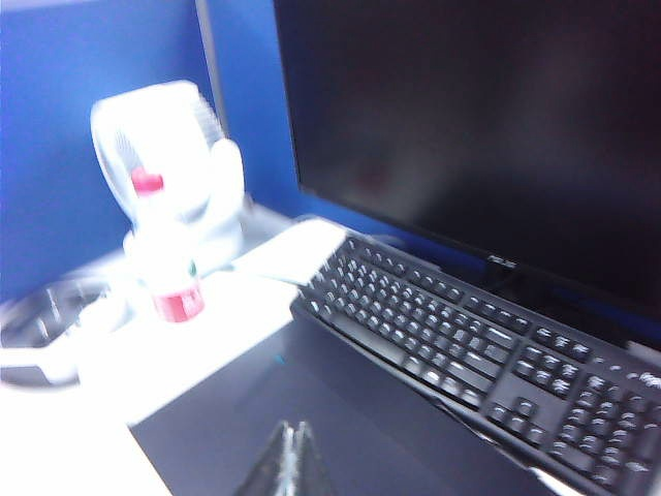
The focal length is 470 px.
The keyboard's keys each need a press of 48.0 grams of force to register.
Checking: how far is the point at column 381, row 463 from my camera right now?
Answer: 43.4 cm
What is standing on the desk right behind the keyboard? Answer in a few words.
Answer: A black monitor
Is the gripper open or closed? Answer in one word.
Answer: Closed
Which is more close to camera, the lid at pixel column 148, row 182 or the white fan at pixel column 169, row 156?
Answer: The lid
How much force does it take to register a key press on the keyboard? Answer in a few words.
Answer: 48.0 grams of force
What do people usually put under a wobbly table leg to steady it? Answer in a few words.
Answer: A folded piece of paper
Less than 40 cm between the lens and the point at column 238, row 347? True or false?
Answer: False
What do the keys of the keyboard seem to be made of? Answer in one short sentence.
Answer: The keys seem to be made of plastic.
